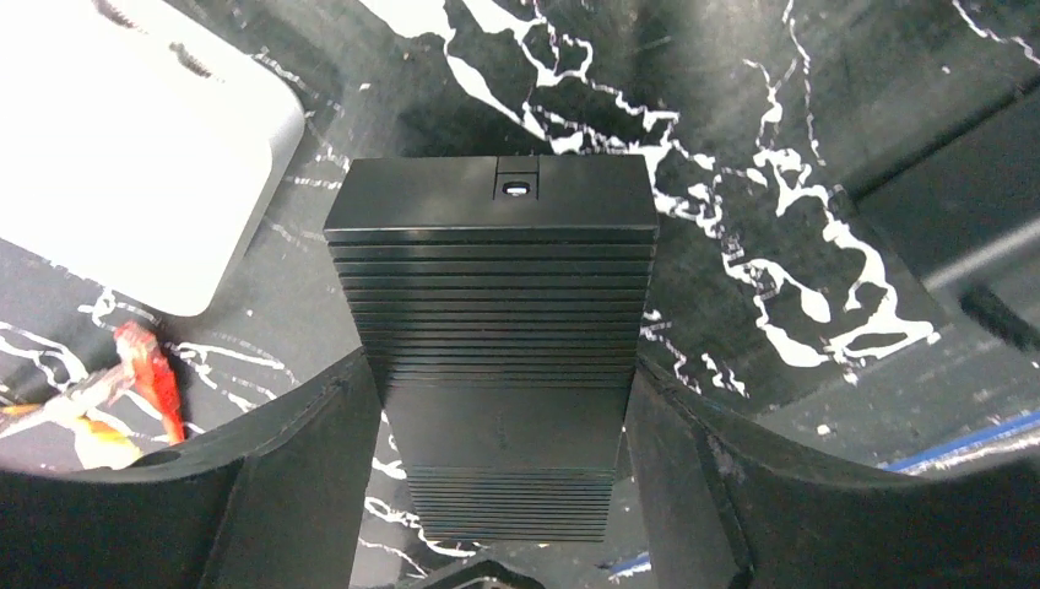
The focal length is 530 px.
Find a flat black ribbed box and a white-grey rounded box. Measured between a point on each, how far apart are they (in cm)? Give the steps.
Flat black ribbed box: at (497, 284), depth ≈ 10.9 cm
White-grey rounded box: at (123, 160), depth ≈ 11.7 cm
Gap across the image ≈ 8.8 cm
Depth gap = 11.7 - 10.9 = 0.8 cm
Distance = √(gap across the image² + depth gap²) = √(8.8² + 0.8²) = 8.8 cm
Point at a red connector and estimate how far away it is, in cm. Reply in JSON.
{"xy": [145, 374], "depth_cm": 18.2}
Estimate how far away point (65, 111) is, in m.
0.110
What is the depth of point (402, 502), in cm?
25.4
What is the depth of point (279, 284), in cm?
16.8
